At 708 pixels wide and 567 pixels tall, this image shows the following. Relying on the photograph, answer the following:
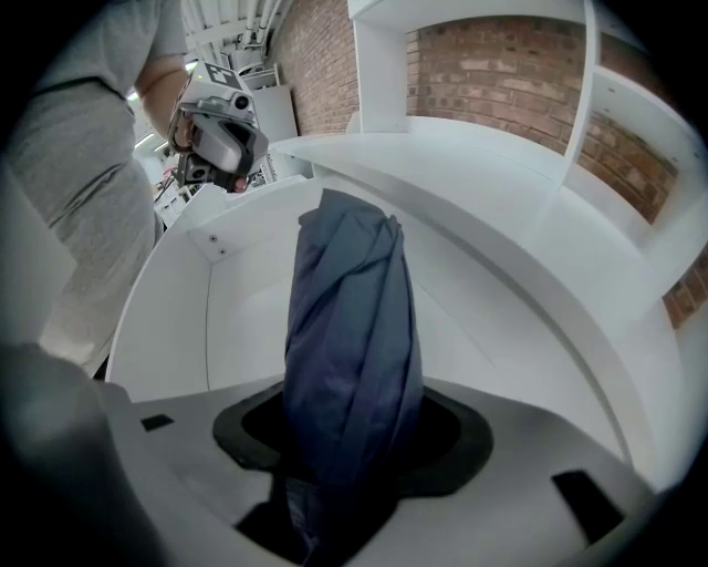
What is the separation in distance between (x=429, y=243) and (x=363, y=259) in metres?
0.11

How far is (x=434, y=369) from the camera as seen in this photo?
14.3cm

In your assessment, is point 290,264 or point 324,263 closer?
point 324,263

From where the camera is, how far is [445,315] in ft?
0.58

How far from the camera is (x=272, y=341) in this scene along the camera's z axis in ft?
0.57

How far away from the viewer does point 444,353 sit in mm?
151

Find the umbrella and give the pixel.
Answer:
(350, 322)

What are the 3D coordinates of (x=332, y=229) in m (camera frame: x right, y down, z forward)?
(-0.012, -0.032, 0.086)

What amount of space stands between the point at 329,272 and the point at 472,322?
15.5 centimetres

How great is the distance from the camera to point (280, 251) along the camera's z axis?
0.27m

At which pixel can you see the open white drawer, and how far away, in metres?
[209,311], 0.205 metres

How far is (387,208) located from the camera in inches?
7.69

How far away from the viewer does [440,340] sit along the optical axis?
0.16 metres

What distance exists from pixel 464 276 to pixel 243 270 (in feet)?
1.01

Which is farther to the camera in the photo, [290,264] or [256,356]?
[290,264]

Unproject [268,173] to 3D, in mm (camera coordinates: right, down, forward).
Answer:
(-1228, -1649, 1928)

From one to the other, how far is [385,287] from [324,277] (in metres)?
0.03

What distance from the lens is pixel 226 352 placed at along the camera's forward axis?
166 mm

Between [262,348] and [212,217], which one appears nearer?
[262,348]
